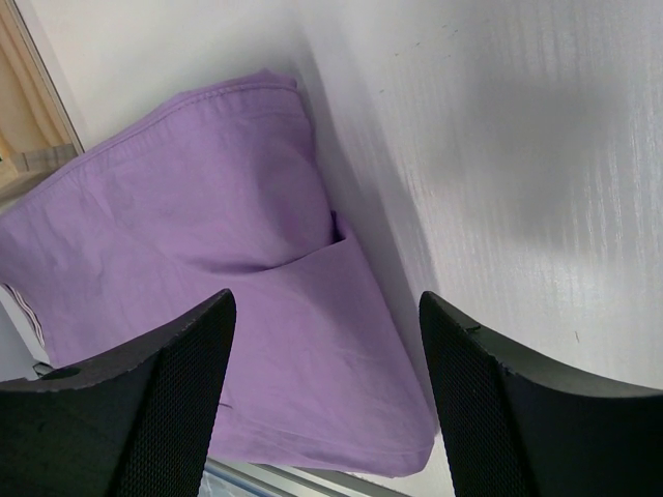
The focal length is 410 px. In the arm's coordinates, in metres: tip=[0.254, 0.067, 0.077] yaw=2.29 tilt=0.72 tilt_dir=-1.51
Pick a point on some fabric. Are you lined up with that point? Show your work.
Fabric: at (305, 367)
Spot straight below the gripper: (402, 238)
Gap right in the picture ≈ -0.033 m
Gap up in the picture ≈ -0.071 m
Picture right, in the arm's axes = (cos(yaw), sin(yaw)) = (cos(2.29), sin(2.29)) = (-0.659, 0.752)
Picture up, in the arm's axes = (-sin(yaw), cos(yaw)) = (-0.752, -0.659)
Move = gap right × picture right + gap up × picture up = -0.033 × (-0.659, 0.752) + (-0.071) × (-0.752, -0.659) = (0.075, 0.022) m
Goal = tip + move = (0.254, 0.067) + (0.075, 0.022) = (0.329, 0.089) m
Distance to move = √(0.075² + 0.022²) = 0.078 m
Lined up (within 0.02 m)? 0.078 ≥ 0.02, so no
